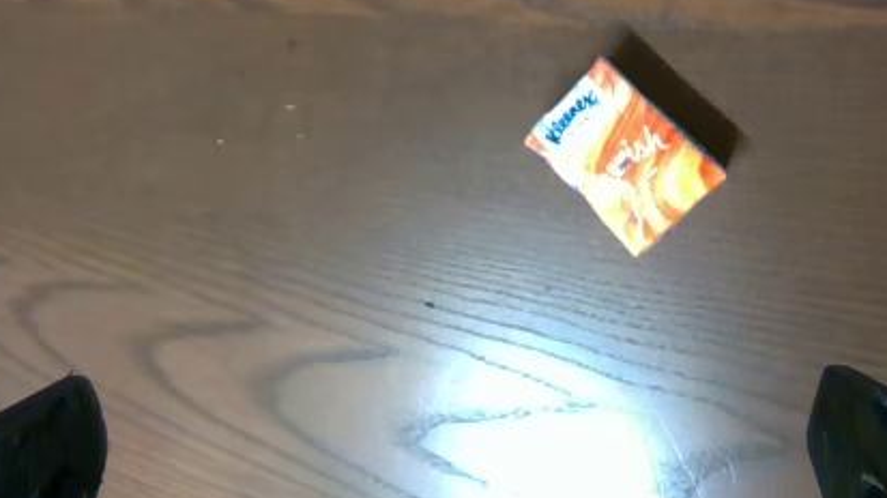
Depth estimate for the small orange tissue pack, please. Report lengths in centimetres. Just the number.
29.5
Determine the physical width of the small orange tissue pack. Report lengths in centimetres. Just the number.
4.7
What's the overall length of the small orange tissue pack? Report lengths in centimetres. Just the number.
6.8
